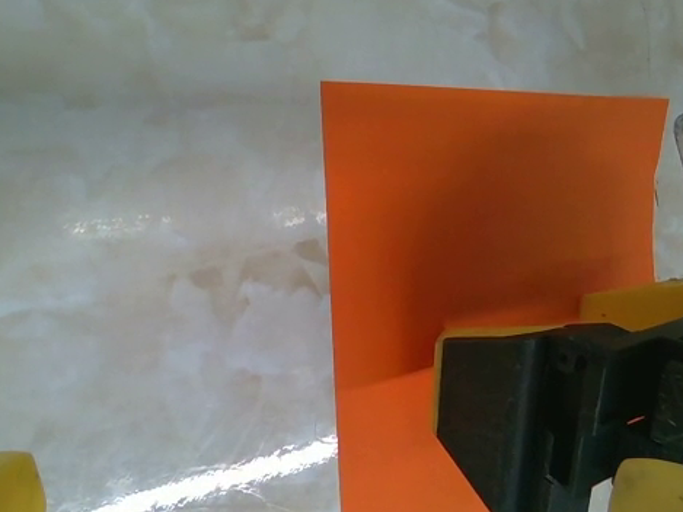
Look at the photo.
the depth at the point at (211, 96) in m? Use a full sentence.
=> The point at (211, 96) sits 0.170 m from the camera.
camera to the point at (179, 25) distance pls
(in m) Use a full sentence.
=> The depth at the point at (179, 25) is 0.163 m.
How far off is the point at (364, 386) from whoever took this picture in m? Use a full sentence.
=> From the viewpoint of this photo, the point at (364, 386) is 0.208 m away.
So how far away from us is the point at (310, 474) in this picture in m? Use a full sentence.
=> The z-distance from the camera to the point at (310, 474) is 0.200 m.
Check if the point at (213, 86) is closer to camera than the point at (16, 197). Answer yes or no.
=> no
depth from camera for the point at (458, 182)
(in m) Use a full sentence.
=> The point at (458, 182) lies at roughly 0.222 m from the camera.
